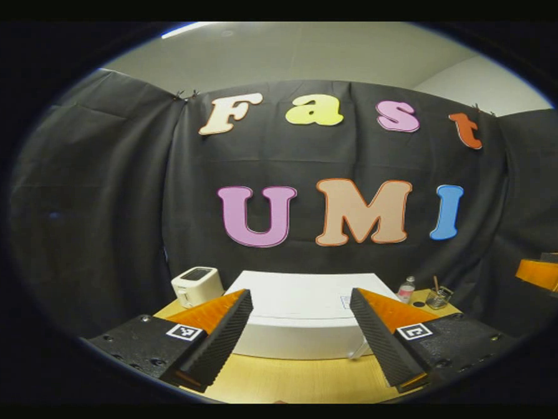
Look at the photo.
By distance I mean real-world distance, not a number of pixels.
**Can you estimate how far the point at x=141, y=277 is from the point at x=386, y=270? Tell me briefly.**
They're about 107.4 cm apart.

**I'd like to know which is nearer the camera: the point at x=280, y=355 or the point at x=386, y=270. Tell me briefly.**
The point at x=280, y=355 is nearer.

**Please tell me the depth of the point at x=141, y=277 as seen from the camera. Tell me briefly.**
Looks like 69.2 cm.

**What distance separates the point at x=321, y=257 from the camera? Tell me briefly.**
Somewhere near 73.0 cm.

